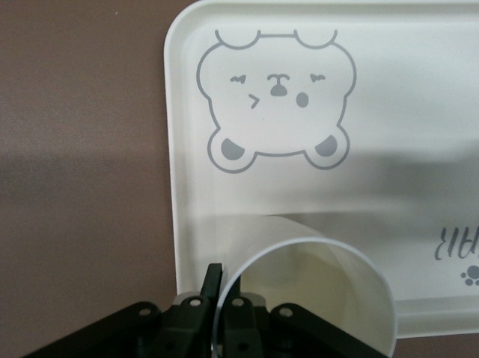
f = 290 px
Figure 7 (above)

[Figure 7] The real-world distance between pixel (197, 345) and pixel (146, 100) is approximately fifteen centimetres.
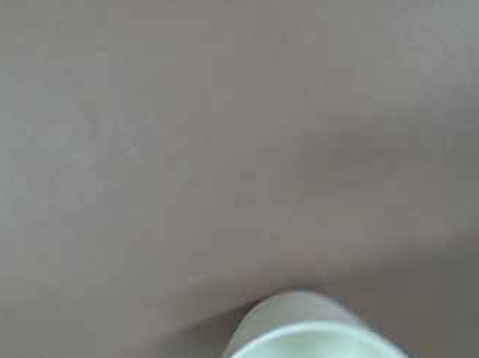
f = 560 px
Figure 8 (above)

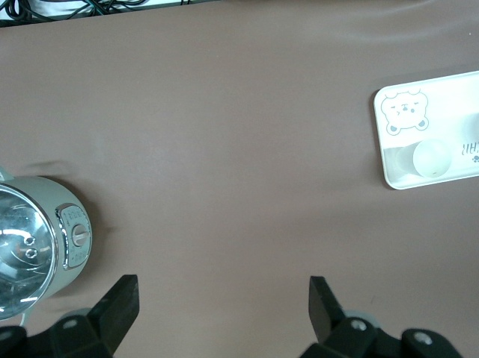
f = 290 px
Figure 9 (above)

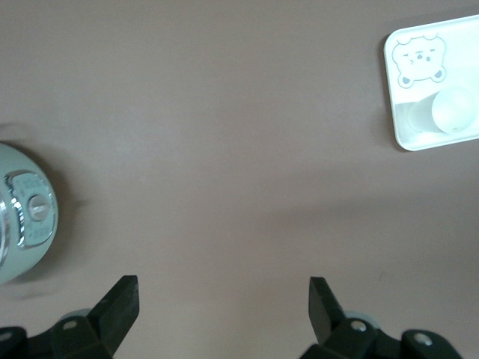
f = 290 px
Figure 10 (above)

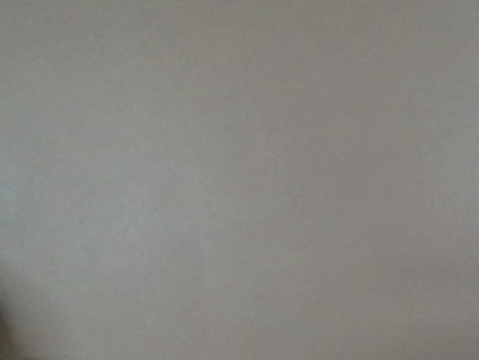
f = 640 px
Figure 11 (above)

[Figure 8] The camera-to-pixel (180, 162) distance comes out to twenty-five centimetres.
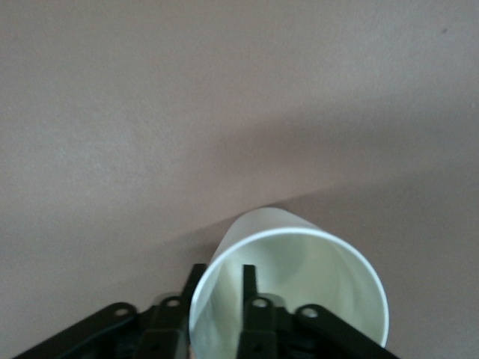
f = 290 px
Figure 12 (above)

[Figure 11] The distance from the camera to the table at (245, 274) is sixty-two centimetres.
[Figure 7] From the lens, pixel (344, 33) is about eighteen centimetres away.
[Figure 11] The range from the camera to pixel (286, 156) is sixty-two centimetres.
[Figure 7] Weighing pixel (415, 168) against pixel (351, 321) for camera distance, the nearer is pixel (351, 321).
